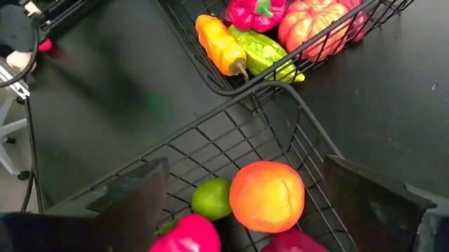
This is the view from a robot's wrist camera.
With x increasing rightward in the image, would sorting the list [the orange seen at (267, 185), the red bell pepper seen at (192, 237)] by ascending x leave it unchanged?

no

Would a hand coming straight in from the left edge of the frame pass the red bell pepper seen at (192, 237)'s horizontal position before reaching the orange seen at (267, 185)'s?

yes

